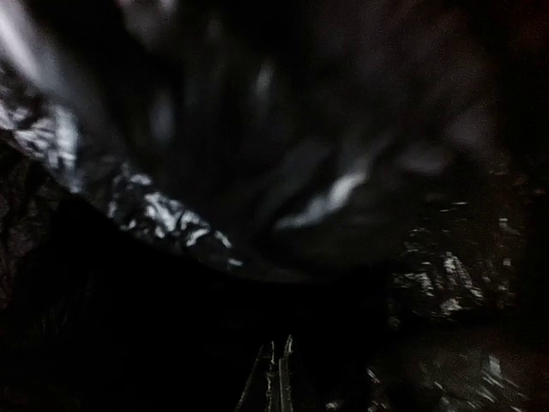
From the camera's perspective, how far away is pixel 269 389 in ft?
0.227

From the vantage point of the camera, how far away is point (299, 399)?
2.35 inches
